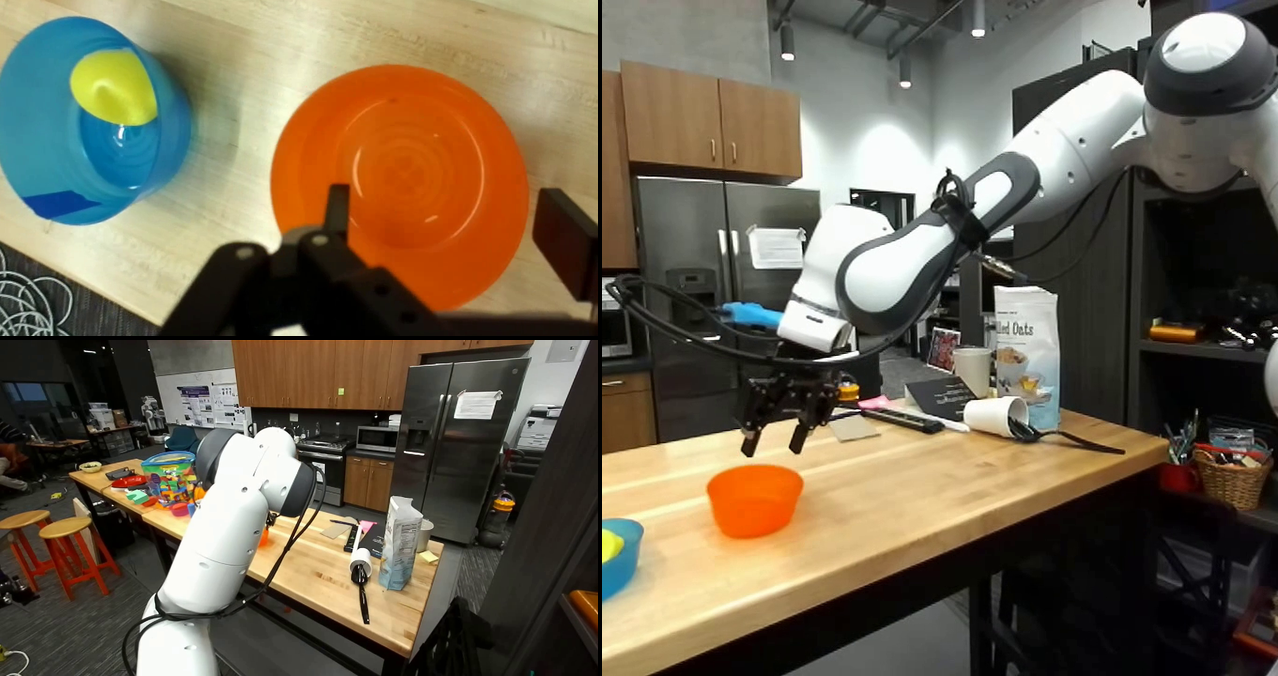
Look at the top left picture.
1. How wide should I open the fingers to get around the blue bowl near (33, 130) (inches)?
approx. 4.6 in
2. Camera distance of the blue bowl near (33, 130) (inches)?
approx. 11.0 in
